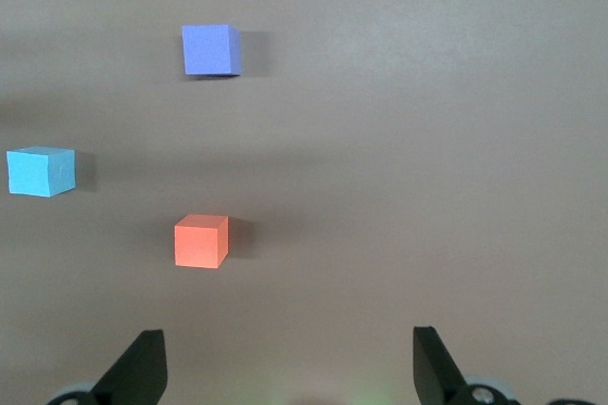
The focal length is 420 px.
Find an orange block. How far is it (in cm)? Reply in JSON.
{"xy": [201, 241], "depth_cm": 59.4}
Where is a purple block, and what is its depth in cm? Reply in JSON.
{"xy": [211, 50], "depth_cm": 52.8}
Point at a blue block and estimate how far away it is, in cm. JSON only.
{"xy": [41, 172], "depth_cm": 57.8}
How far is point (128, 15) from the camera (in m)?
0.588
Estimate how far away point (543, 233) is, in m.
0.627
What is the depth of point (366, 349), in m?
0.685
